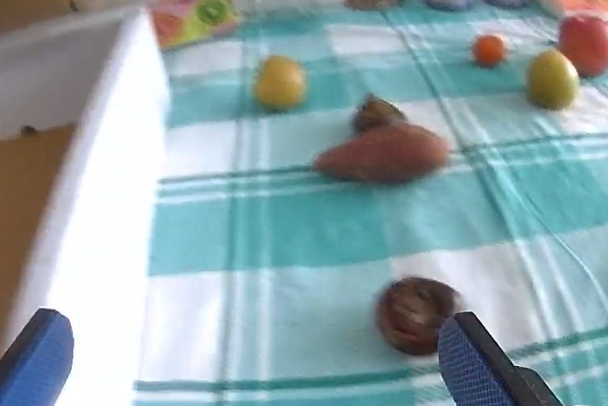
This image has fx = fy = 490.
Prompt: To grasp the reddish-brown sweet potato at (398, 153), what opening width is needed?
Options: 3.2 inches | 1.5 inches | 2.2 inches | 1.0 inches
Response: 1.5 inches

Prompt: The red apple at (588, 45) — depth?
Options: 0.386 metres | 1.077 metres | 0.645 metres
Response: 0.386 metres

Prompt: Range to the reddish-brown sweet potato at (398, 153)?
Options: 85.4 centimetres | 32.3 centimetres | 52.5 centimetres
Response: 32.3 centimetres

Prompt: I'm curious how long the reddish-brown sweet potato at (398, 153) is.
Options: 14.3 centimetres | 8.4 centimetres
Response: 8.4 centimetres

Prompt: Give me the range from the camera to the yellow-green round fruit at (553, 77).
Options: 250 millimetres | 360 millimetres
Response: 360 millimetres

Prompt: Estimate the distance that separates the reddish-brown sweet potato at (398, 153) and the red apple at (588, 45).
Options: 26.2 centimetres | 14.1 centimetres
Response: 26.2 centimetres

